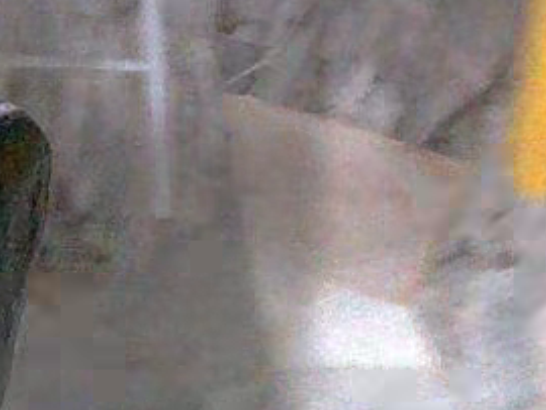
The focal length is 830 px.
Q: Of the two, pixel (324, 227) and pixel (9, 188), which one is farther back?
A: pixel (324, 227)
Q: How far is pixel (79, 170) from me, looking through this camera? Give it in millimeters. Number only.
A: 1007
Q: If I'm looking through this camera, how far away is pixel (120, 243)? Give it in millimeters. Number only.
A: 947
